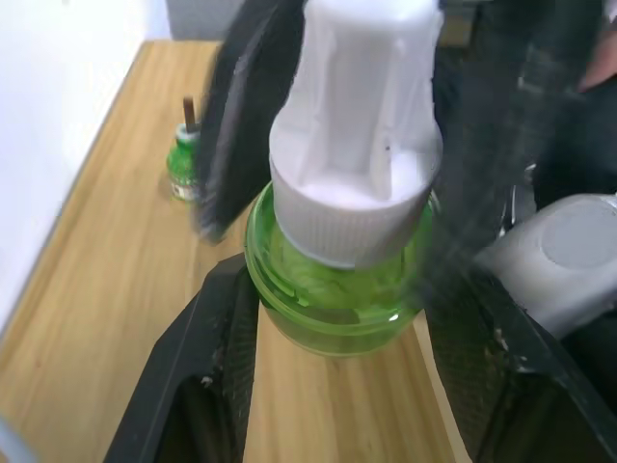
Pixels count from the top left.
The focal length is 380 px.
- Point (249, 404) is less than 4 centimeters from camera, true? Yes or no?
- No
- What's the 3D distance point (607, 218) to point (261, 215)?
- Around 34.1 centimeters
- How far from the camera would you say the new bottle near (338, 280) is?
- Around 7.0 centimeters
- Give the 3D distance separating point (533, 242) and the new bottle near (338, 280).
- Around 32.8 centimeters
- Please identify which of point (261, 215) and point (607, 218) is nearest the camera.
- Point (261, 215)
